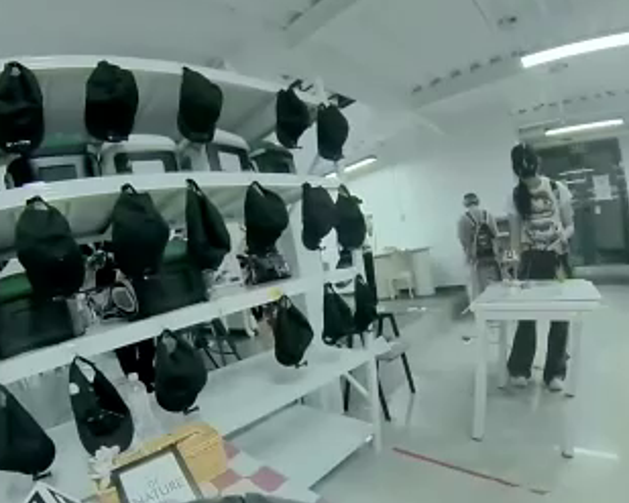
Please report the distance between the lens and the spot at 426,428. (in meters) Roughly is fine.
Maybe 1.61 m.

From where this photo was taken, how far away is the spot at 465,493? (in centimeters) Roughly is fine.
I'd say 104 cm.

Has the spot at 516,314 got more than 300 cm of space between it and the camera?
No

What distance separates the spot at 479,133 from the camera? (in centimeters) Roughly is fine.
That's 414 cm.

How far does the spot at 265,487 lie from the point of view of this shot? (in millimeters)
Around 493 mm.

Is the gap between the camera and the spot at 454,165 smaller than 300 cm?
No

